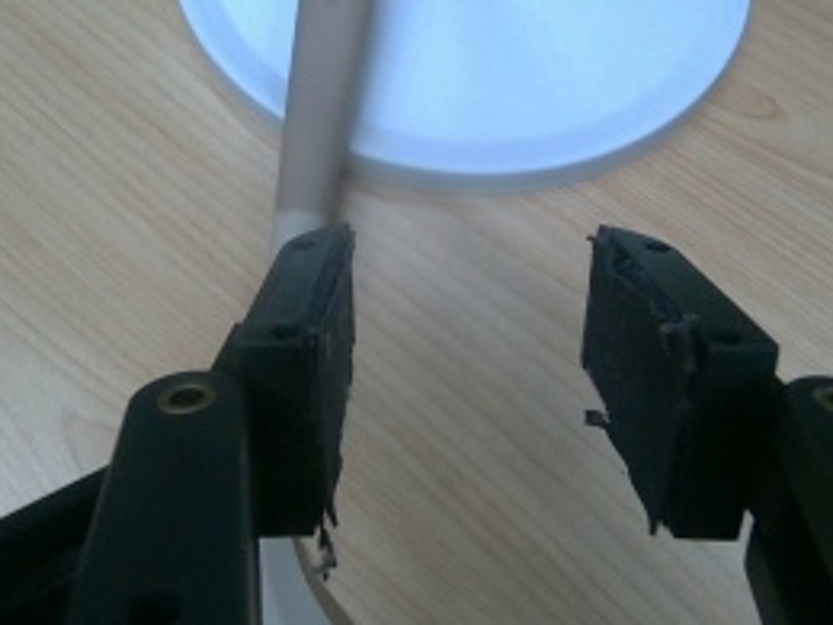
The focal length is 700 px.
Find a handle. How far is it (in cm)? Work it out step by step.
Pixel: (325, 62)
Opposite edges: (291, 53), (367, 63)
Apparent size = sqrt((367 - 291)^2 + (63 - 53)^2) = 77 px
Actual size ≈ 2.3 cm
Distance = focal length * actual size / apparent size = 700 * 2.3 / 77 = 20.9 cm
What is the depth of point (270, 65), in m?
0.228
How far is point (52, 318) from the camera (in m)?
0.200
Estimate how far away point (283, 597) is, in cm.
17.1
